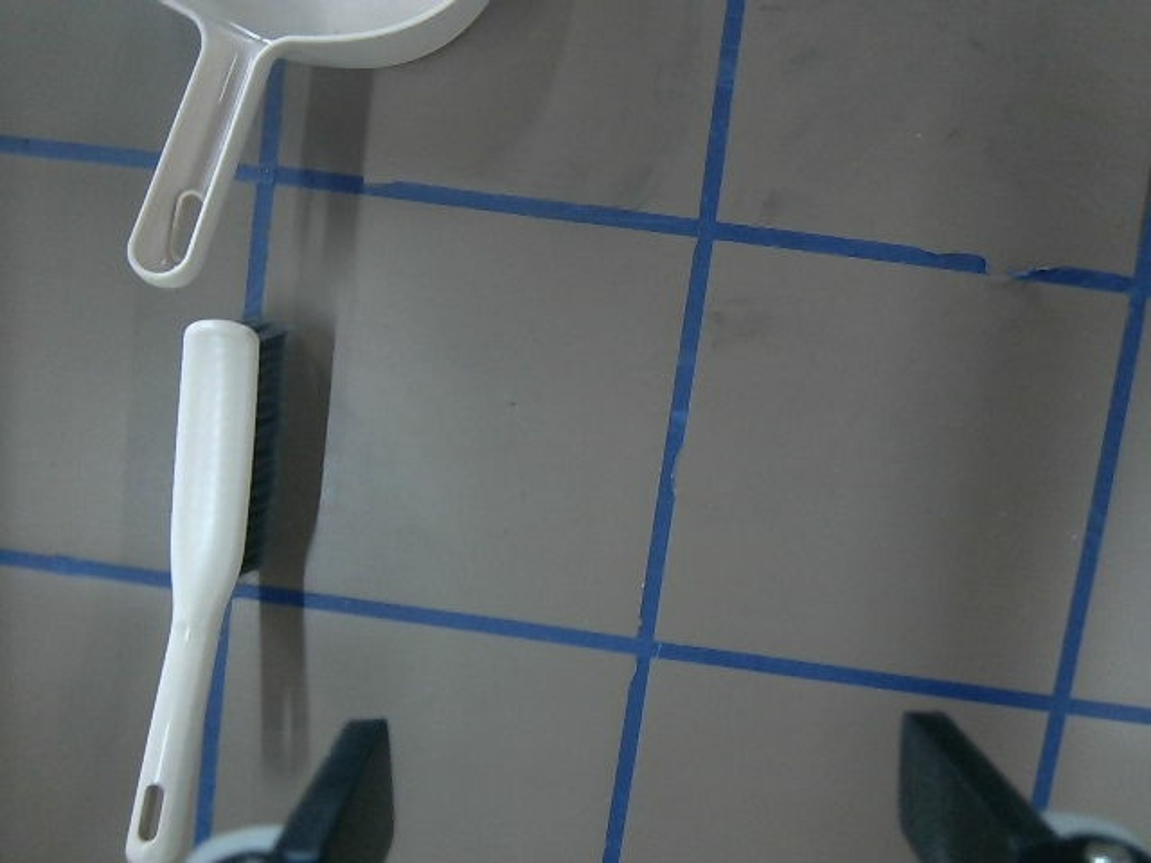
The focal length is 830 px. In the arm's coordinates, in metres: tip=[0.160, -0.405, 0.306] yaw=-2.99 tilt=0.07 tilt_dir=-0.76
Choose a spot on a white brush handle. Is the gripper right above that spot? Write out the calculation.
White brush handle: pixel (222, 349)
Spot straight below the gripper: (625, 512)
Offset right in the picture ≈ -0.203 m
Offset up in the picture ≈ 0.092 m
Picture right, in the arm's axes = (cos(yaw), sin(yaw)) = (cos(-2.99), sin(-2.99)) = (-0.989, -0.151)
Picture up, in the arm's axes = (-sin(yaw), cos(yaw)) = (0.151, -0.989)
Move = offset right × picture right + offset up × picture up = -0.203 × (-0.989, -0.151) + 0.092 × (0.151, -0.989) = (0.215, -0.060) m
Target = tip + move = (0.160, -0.405) + (0.215, -0.060) = (0.375, -0.465) m
Distance to move = √(0.215² + (-0.060)²) = 0.223 m
Lined up (within 0.02 m)? 0.223 ≥ 0.02, so no
